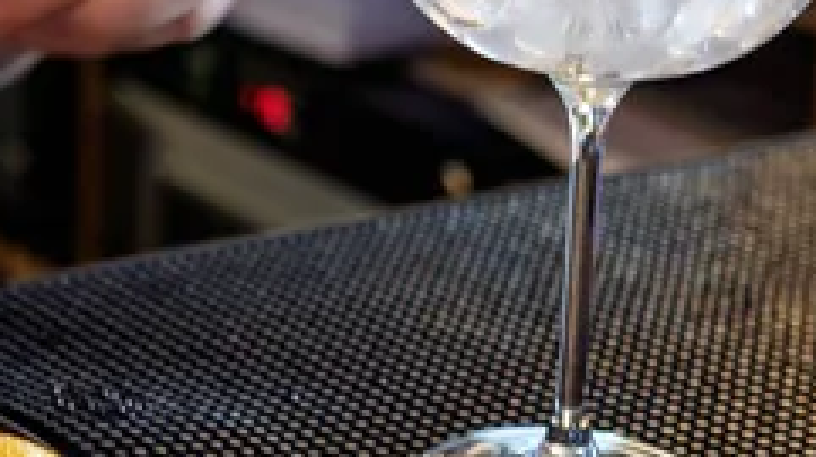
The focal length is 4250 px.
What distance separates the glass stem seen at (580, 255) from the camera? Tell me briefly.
It's 108.5 centimetres away.
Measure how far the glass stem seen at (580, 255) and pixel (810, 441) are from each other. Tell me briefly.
About 8.7 centimetres apart.
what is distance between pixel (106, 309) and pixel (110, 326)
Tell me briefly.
I'd say 1.6 centimetres.
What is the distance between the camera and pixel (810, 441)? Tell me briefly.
Roughly 111.6 centimetres.
